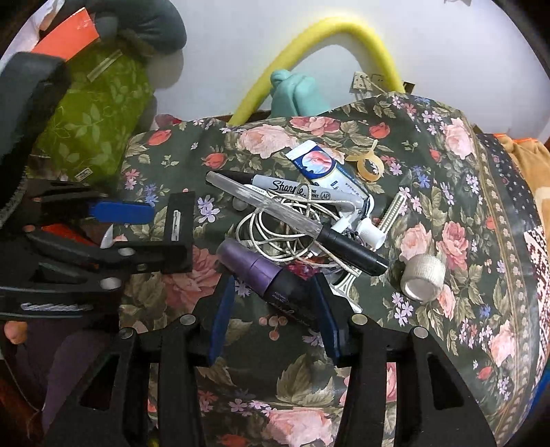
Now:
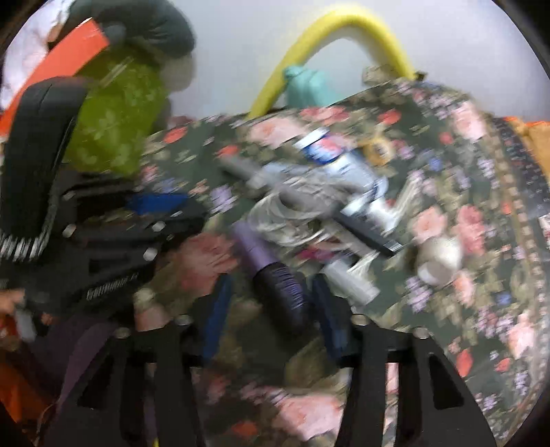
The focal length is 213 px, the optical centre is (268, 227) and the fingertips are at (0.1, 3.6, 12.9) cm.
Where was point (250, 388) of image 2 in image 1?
[237, 402]
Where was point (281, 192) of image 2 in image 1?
[270, 206]
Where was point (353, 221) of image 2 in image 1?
[343, 238]
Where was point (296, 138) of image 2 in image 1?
[286, 149]
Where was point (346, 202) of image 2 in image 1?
[337, 218]
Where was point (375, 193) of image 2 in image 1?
[366, 210]
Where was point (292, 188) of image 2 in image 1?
[282, 203]
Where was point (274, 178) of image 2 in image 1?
[263, 191]
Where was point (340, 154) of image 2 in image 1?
[330, 168]
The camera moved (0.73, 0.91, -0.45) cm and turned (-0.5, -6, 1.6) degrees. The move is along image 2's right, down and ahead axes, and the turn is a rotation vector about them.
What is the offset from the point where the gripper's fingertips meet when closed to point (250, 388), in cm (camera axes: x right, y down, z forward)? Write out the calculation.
Match in image 1: (237, 402)
Lens distortion: too large to triangulate
Estimated depth ≈ 11.9 cm
Right of the camera ≈ -1.3 cm
Down from the camera ≈ 11.4 cm
From the fingertips = (right, down, depth) − fingertips = (-1.3, 11.4, 11.9) − (0.1, 3.6, 12.9) = (-1.4, 7.8, -1.0) cm
If I closed now, would that point be between the fingertips? no
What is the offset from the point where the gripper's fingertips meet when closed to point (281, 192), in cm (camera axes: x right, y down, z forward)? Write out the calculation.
Match in image 1: (270, 206)
Lens distortion: small
With the camera's turn undone = (270, 206) rotated by (0.5, 6, -1.6) degrees = (292, 204)
Parallax in y = 204 − 192 = 12 px
Pixels from centre = 204 − 227 = -23 px
Depth = (focal length × move down − pixels from centre × move ahead) ÷ parallax = (213 × 0.91 − (-23) × (-0.45)) ÷ 12 = (193.83 − 10.35) ÷ 12 = 183.48 ÷ 12 = 15.3 cm
Right of the camera = (x − centre x) × depth ÷ focal length = (281 − 268) × 15.3 ÷ 213 = 0.9 cm
Down from the camera = (y − centre y) × depth ÷ focal length = (192 − 227) × 15.3 ÷ 213 = -2.5 cm
From the fingertips = (right, down, depth) − fingertips = (0.9, -2.5, 15.3) − (0.1, 3.6, 12.9) = (0.8, -6.1, 2.4) cm
If I closed now, would that point be between the fingertips? no
